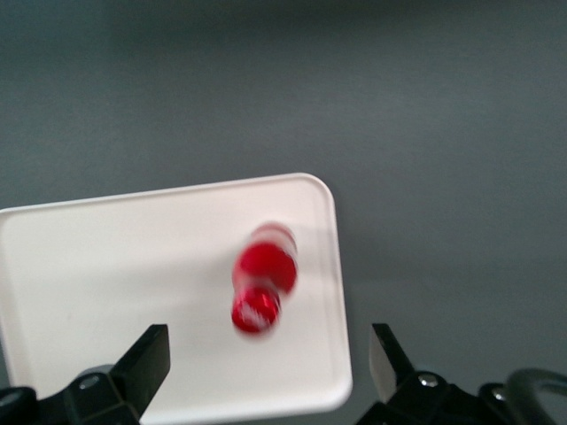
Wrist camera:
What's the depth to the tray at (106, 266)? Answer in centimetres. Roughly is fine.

It's roughly 37 centimetres from the lens.

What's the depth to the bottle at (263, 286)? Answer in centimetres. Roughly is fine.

I'd estimate 20 centimetres.

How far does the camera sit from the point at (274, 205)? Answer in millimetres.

I'd estimate 366 millimetres.

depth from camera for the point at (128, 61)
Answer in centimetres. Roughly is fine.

The depth is 35 centimetres.

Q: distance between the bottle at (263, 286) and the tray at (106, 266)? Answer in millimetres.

About 252 millimetres.

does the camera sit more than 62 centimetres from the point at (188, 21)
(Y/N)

N

